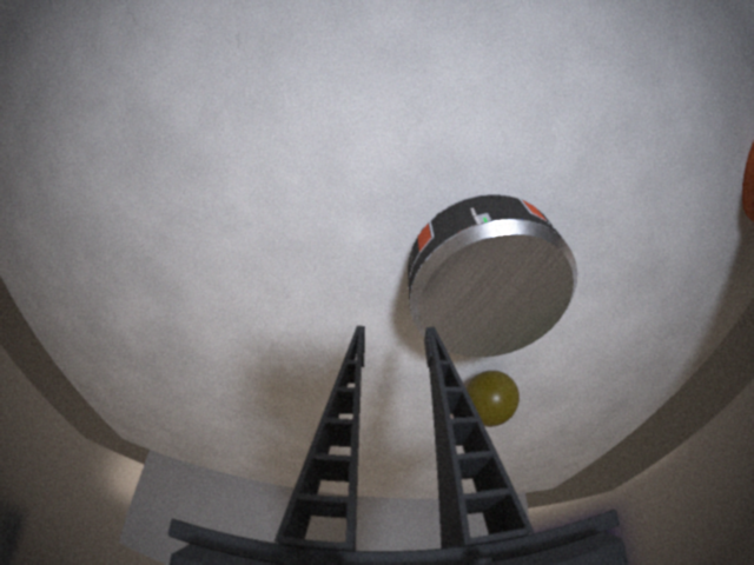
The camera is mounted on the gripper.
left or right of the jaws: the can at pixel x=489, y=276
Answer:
Right
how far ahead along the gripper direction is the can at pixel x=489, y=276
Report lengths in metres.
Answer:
0.015 metres
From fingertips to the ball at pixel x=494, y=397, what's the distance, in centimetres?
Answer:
11.1 centimetres
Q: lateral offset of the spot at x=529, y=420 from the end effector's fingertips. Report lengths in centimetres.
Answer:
Right by 14.8 centimetres
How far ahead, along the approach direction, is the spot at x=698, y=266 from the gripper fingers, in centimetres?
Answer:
4.3 centimetres
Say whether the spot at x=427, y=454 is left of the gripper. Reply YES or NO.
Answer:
NO
